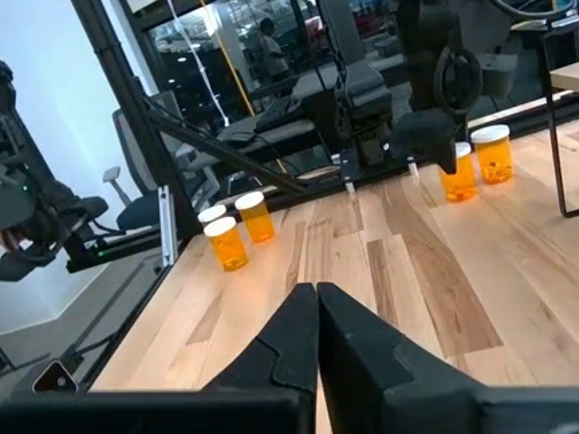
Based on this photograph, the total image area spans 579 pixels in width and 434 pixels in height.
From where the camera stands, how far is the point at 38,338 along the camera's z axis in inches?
103.03

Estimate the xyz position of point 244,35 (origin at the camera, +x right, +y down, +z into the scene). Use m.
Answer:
(-0.347, -1.395, 3.371)

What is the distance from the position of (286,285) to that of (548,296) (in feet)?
0.883

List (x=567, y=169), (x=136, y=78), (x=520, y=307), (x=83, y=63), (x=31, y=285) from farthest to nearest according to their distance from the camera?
(x=83, y=63)
(x=31, y=285)
(x=136, y=78)
(x=567, y=169)
(x=520, y=307)

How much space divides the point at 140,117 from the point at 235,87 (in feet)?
9.394

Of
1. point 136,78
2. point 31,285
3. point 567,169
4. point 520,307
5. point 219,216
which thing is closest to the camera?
point 520,307

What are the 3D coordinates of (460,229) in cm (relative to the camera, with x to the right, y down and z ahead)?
(19.3, 1.5, 49.6)

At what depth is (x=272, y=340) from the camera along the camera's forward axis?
7.2cm

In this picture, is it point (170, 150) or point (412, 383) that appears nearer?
point (412, 383)

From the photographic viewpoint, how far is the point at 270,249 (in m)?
0.628

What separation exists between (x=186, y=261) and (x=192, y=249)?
46 millimetres

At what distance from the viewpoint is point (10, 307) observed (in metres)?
2.613

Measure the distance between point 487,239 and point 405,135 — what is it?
0.142 meters

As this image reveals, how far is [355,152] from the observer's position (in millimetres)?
758

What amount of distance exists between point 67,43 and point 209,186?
8.684ft

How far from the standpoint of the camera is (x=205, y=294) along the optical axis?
22.23 inches

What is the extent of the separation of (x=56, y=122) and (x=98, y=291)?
3.805ft

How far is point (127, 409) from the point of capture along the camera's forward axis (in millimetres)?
34

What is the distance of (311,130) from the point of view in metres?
1.103

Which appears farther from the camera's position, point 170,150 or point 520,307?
point 170,150

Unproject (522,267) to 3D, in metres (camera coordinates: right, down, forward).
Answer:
(0.209, 0.046, 0.396)

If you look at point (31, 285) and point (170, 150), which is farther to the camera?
point (31, 285)

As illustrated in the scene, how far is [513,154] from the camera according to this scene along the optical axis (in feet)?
2.088
